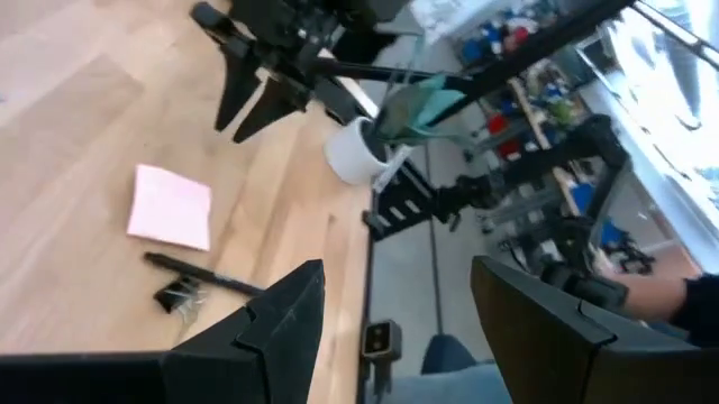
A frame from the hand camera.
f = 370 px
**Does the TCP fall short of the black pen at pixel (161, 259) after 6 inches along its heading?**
Yep.

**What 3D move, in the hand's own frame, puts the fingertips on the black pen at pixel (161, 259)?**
Left: 18.6 centimeters, then down: 9.6 centimeters, then forward: 18.3 centimeters.

